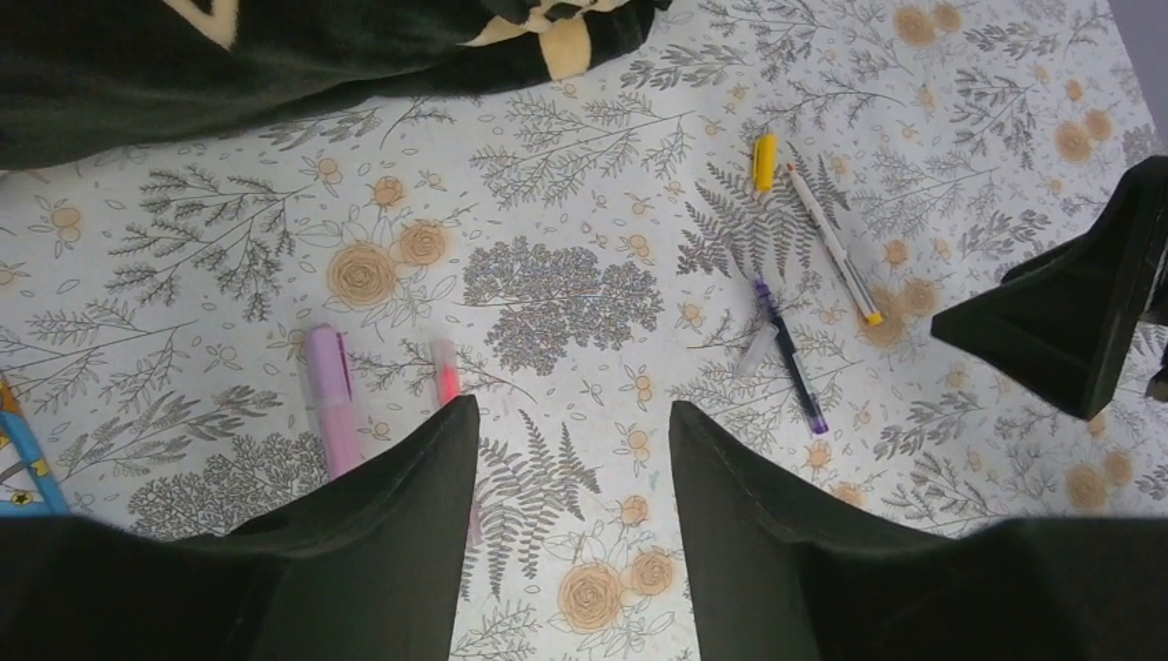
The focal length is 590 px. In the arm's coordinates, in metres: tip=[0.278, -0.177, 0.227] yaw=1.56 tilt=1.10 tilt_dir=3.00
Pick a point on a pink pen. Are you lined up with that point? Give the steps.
Pink pen: pixel (322, 344)
Spot straight below the gripper: (491, 440)
Gap right in the image ≈ -0.096 m
Gap up in the image ≈ 0.050 m
Image right, in the arm's axes = (cos(yaw), sin(yaw)) = (cos(1.56), sin(1.56)) = (0.011, 1.000)
Image up, in the arm's axes = (-sin(yaw), cos(yaw)) = (-1.000, 0.011)
Move = gap right * image right + gap up * image up = -0.096 * (0.011, 1.000) + 0.050 * (-1.000, 0.011) = (-0.051, -0.095) m
Goal = tip + move = (0.278, -0.177) + (-0.051, -0.095) = (0.227, -0.272) m
Length of the move = sqrt((-0.051)^2 + (-0.095)^2) = 0.108 m
Lined up (within 0.02 m)? 0.108 >= 0.02, so no
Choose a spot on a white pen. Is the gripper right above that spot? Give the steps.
White pen: pixel (849, 274)
Spot straight below the gripper: (491, 440)
Gap right in the image ≈ 0.257 m
Gap up in the image ≈ 0.123 m
Image right, in the arm's axes = (cos(yaw), sin(yaw)) = (cos(1.56), sin(1.56)) = (0.011, 1.000)
Image up, in the arm's axes = (-sin(yaw), cos(yaw)) = (-1.000, 0.011)
Move = gap right * image right + gap up * image up = 0.257 * (0.011, 1.000) + 0.123 * (-1.000, 0.011) = (-0.120, 0.258) m
Goal = tip + move = (0.278, -0.177) + (-0.120, 0.258) = (0.158, 0.081) m
Length of the move = sqrt((-0.120)^2 + 0.258^2) = 0.285 m
Lined up (within 0.02 m)? 0.285 >= 0.02, so no
